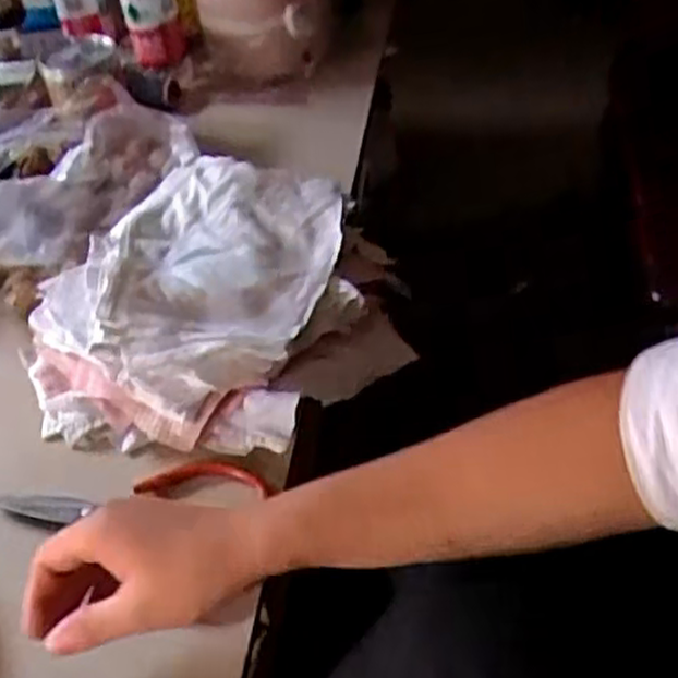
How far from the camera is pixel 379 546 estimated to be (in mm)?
433

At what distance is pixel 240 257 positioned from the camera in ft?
2.10

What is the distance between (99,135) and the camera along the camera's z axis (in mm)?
772

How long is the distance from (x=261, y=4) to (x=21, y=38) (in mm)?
308

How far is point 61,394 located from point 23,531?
0.350 feet

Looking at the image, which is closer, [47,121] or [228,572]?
[228,572]

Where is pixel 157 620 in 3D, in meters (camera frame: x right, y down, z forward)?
(-0.091, 0.141, 0.426)

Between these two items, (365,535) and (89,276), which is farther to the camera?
(89,276)

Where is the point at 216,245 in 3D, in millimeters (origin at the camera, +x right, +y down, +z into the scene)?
(-95, -73, 646)

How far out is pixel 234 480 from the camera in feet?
1.90

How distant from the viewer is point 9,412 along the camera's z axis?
0.64 metres

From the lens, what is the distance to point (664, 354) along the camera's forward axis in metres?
0.42

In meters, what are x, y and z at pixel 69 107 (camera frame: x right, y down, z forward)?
(-0.276, -0.237, 0.838)

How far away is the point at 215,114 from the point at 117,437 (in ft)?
1.53

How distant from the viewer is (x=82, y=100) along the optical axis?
0.83 m

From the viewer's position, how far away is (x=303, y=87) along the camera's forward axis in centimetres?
94.9

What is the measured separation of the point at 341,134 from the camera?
1.09 metres

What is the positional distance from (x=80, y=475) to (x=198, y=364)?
127mm

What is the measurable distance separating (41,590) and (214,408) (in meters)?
0.17

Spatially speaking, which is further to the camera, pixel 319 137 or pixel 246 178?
pixel 319 137

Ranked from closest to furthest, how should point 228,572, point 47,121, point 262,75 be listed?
1. point 228,572
2. point 47,121
3. point 262,75

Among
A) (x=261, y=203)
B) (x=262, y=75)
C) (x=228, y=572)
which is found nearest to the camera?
(x=228, y=572)

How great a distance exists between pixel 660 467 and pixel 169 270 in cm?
38.1
